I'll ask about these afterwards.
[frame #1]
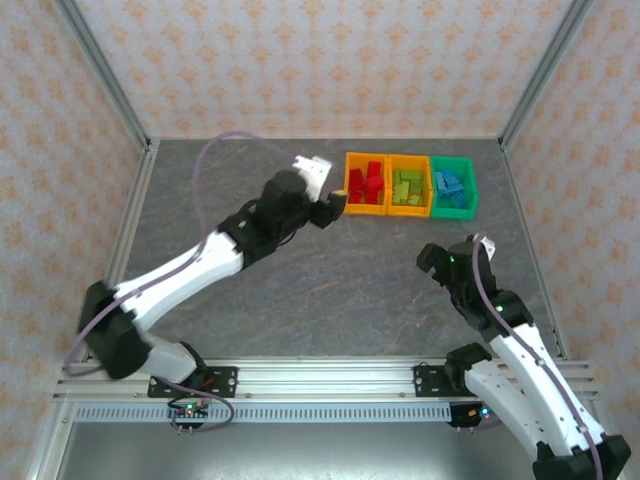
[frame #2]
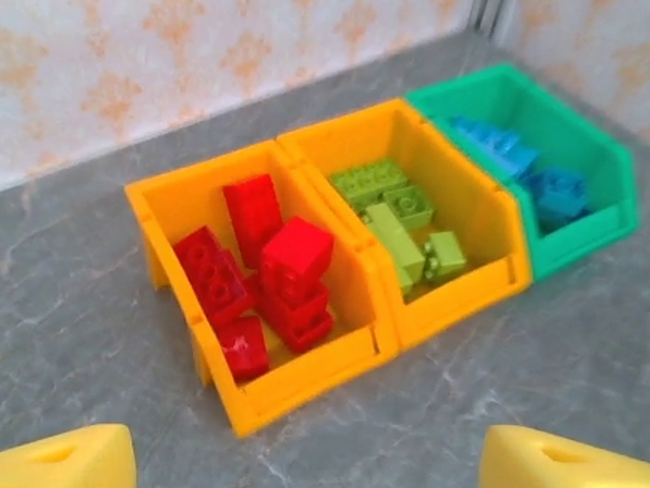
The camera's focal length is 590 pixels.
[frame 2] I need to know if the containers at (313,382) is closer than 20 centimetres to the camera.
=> Nope.
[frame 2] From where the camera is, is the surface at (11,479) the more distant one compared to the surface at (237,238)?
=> Nope.
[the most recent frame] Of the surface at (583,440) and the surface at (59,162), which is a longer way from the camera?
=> The surface at (59,162).
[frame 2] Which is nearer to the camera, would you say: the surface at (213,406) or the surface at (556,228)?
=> The surface at (213,406).
